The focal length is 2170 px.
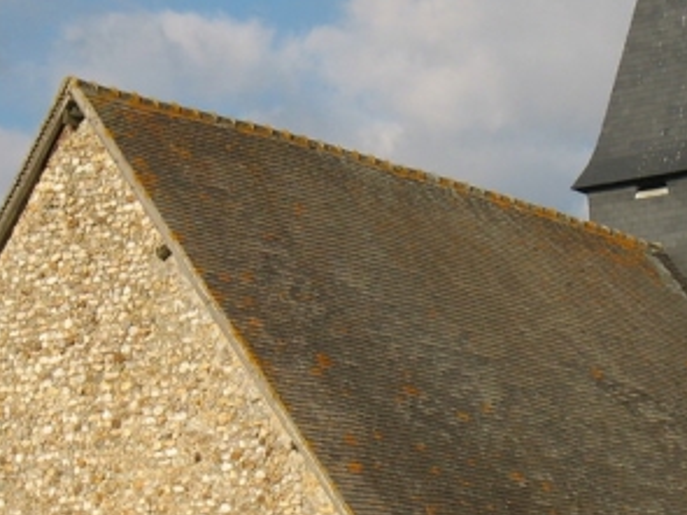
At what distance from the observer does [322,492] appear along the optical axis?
17526 mm

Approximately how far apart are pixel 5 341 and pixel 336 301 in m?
3.18

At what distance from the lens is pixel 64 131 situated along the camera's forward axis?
20.6 m

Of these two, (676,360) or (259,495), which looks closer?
(259,495)

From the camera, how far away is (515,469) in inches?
767

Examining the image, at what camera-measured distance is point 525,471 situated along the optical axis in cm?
1955

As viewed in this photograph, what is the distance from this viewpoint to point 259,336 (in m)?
18.5

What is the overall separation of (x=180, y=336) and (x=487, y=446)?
9.73 feet

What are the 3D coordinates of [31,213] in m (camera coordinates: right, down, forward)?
(-2.95, -0.42, 20.64)

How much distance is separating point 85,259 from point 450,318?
3.71 metres

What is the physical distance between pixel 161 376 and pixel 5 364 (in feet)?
7.06

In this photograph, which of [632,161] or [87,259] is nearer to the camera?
[87,259]

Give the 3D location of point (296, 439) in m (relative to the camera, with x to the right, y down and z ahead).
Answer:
(-0.38, 1.49, 17.69)

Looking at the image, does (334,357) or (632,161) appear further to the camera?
(632,161)

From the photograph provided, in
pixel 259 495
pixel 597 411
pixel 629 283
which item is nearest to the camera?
pixel 259 495

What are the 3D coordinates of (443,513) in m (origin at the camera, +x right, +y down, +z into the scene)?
(0.84, 2.14, 18.03)

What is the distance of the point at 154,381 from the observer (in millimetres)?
19015

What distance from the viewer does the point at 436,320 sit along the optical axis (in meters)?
21.1

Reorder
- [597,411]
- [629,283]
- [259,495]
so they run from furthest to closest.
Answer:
[629,283], [597,411], [259,495]

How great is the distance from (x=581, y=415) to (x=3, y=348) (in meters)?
5.64

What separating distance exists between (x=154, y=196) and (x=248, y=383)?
222 cm

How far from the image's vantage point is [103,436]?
1937 cm

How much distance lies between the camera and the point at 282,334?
18.8 meters
